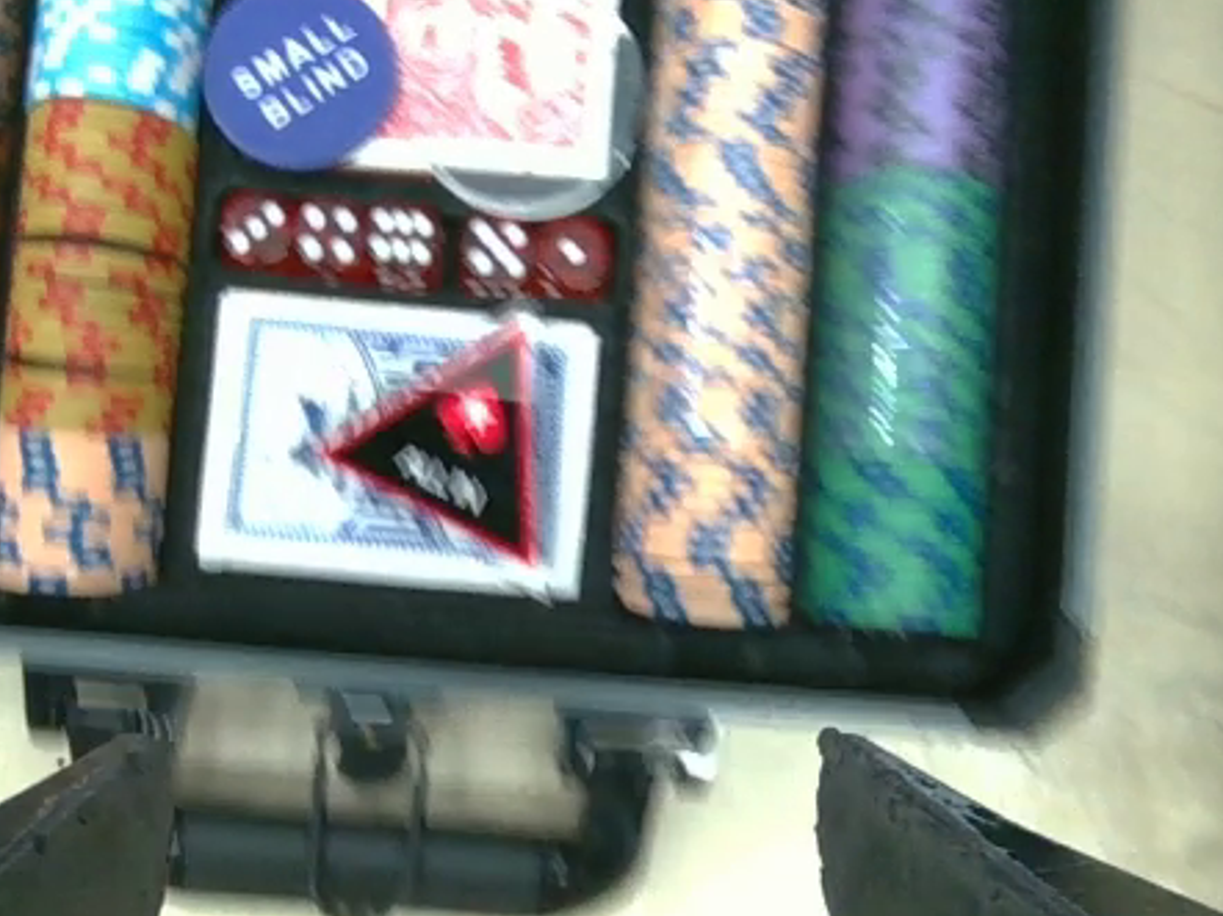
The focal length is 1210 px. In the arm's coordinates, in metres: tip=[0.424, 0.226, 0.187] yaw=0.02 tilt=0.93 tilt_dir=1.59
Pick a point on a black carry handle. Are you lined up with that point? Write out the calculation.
Black carry handle: pixel (352, 867)
Going straight down, the gripper lands at: (503, 731)
Error right in the picture ≈ -0.037 m
Error up in the picture ≈ -0.031 m
Picture right, in the arm's axes = (cos(yaw), sin(yaw)) = (cos(0.02), sin(0.02)) = (1.000, 0.020)
Picture up, in the arm's axes = (-sin(yaw), cos(yaw)) = (-0.020, 1.000)
Move = error right × picture right + error up × picture up = -0.037 × (1.000, 0.020) + (-0.031) × (-0.020, 1.000) = (-0.036, -0.032) m
New position = tip + move = (0.424, 0.226) + (-0.036, -0.032) = (0.388, 0.194) m
Distance to move = √((-0.036)² + (-0.032)²) = 0.048 m
Lined up (within 0.02 m)? 0.048 ≥ 0.02, so no
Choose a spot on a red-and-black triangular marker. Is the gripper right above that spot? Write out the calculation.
Red-and-black triangular marker: pixel (441, 446)
Going straight down, the gripper lands at: (503, 731)
Error right in the picture ≈ -0.015 m
Error up in the picture ≈ 0.068 m
Picture right, in the arm's axes = (cos(yaw), sin(yaw)) = (cos(0.02), sin(0.02)) = (1.000, 0.020)
Picture up, in the arm's axes = (-sin(yaw), cos(yaw)) = (-0.020, 1.000)
Move = error right × picture right + error up × picture up = -0.015 × (1.000, 0.020) + 0.068 × (-0.020, 1.000) = (-0.016, 0.068) m
New position = tip + move = (0.424, 0.226) + (-0.016, 0.068) = (0.408, 0.294) m
Distance to move = √((-0.016)² + 0.068²) = 0.070 m
Lined up (within 0.02 m)? 0.070 ≥ 0.02, so no
